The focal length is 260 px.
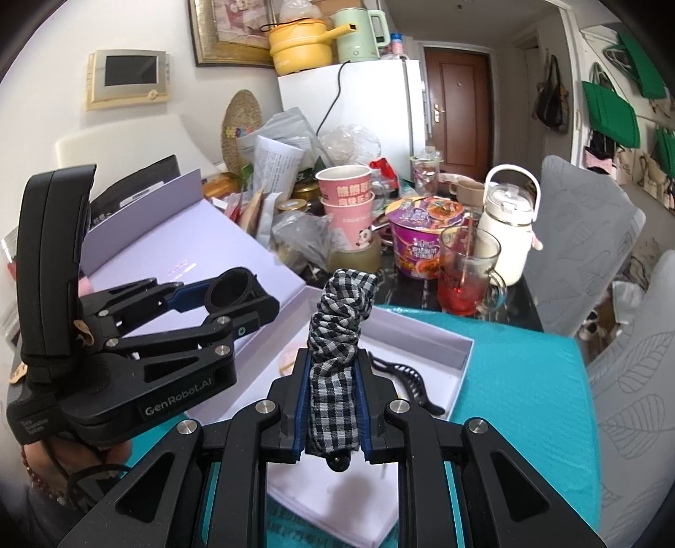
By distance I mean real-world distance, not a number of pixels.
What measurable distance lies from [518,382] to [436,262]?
0.225 metres

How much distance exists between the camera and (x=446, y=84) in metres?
2.387

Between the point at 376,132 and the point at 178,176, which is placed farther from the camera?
the point at 376,132

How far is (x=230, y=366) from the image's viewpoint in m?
0.104

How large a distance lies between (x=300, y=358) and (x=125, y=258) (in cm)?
31.3

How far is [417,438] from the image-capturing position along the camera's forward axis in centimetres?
6.2

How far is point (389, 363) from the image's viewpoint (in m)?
0.271

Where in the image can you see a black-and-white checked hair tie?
[338,337]

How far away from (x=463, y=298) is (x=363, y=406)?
0.980ft

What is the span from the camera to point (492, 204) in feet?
1.050

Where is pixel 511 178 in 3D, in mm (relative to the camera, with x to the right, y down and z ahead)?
(2136, -1307, 2353)

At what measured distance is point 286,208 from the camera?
17.76 inches

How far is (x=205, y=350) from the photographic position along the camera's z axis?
4.04 inches

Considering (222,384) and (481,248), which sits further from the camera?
(481,248)

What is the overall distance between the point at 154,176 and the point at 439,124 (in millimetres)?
3665

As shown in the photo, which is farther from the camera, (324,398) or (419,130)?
(419,130)

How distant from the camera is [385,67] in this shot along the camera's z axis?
23.94 inches

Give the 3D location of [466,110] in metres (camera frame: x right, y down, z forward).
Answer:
(1.807, -2.375, 2.527)

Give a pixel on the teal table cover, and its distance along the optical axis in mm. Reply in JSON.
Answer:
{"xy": [527, 388], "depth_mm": 221}
